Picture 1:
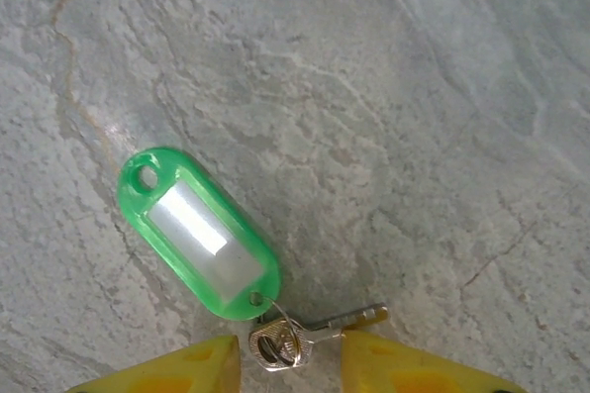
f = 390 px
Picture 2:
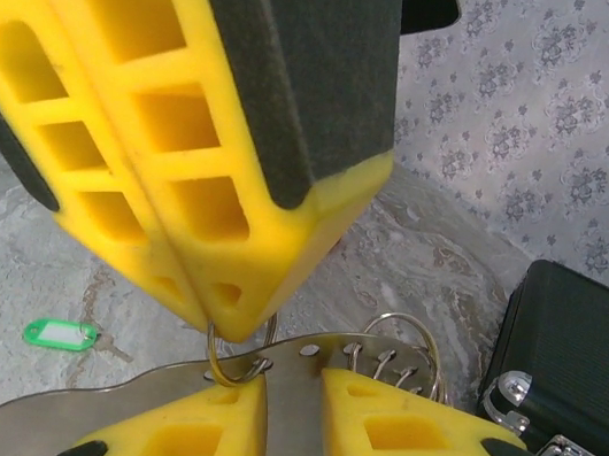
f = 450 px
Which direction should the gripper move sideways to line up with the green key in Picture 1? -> Left.
